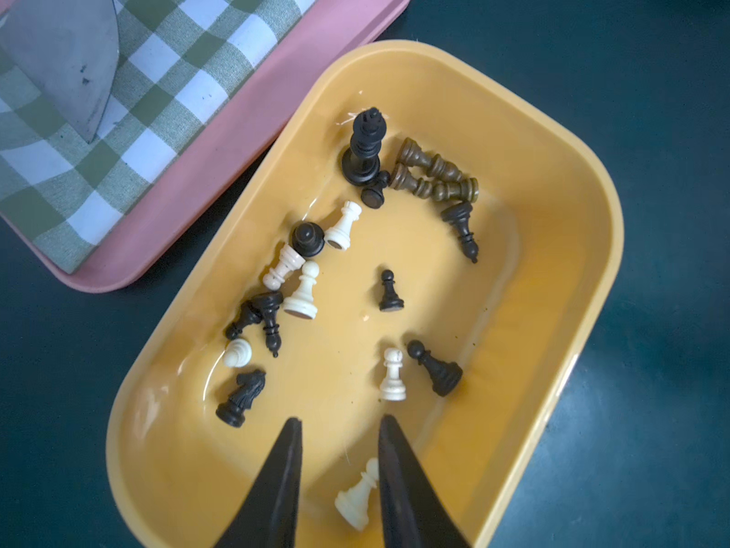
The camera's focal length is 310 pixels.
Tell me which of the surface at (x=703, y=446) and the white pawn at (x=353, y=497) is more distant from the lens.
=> The surface at (x=703, y=446) is further away.
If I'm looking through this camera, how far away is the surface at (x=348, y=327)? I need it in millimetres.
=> 194 mm or so.
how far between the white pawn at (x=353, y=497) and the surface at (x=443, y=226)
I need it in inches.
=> approx 6.4 in
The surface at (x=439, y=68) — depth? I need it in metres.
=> Estimated at 0.152 m.
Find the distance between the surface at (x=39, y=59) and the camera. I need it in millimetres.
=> Depth: 169 mm.
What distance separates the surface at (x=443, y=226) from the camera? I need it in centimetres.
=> Maybe 20.6 cm.
